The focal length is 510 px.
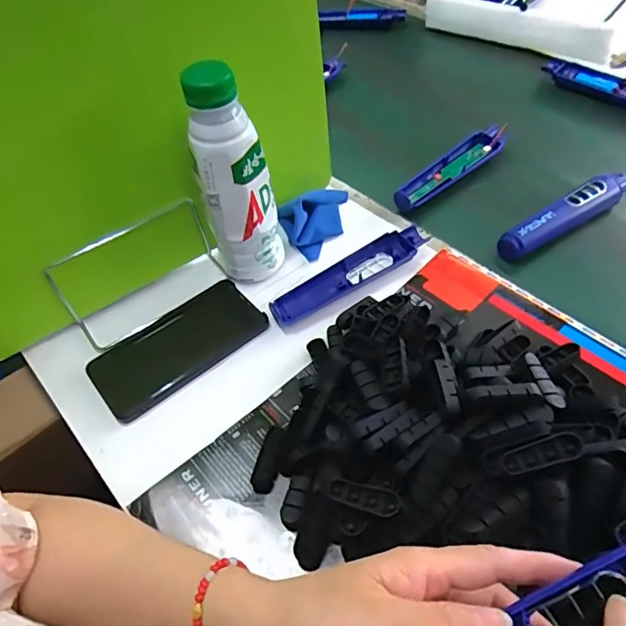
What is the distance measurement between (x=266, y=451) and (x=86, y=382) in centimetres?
18.4

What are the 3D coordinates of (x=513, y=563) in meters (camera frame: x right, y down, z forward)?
(0.097, 0.120, 0.243)

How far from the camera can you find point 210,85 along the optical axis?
0.376 m

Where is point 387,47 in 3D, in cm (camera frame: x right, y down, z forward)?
(11.7, -41.6, 80.7)

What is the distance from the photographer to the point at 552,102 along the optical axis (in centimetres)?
72.0

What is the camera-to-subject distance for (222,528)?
0.366m

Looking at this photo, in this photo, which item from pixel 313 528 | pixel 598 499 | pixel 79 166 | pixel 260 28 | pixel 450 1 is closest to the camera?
pixel 598 499

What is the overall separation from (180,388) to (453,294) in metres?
0.265

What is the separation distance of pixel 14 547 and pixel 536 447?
0.317m

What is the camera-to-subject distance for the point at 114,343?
48.2cm

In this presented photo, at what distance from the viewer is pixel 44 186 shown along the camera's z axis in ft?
1.559

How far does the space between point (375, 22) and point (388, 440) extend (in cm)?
79.1

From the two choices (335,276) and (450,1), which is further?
(450,1)

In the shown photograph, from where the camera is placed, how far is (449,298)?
1.572ft

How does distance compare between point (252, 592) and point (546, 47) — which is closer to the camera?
point (252, 592)

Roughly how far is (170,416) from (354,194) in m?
0.328

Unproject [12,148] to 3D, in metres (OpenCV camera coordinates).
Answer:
(-0.248, -0.135, 0.423)

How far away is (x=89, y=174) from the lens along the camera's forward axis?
0.480 m

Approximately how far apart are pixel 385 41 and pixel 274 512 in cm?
74.8

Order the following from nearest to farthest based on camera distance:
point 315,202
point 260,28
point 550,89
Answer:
point 260,28
point 315,202
point 550,89

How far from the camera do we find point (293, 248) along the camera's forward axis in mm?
547

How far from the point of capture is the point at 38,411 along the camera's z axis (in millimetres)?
953

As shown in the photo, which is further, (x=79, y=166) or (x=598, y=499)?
(x=79, y=166)
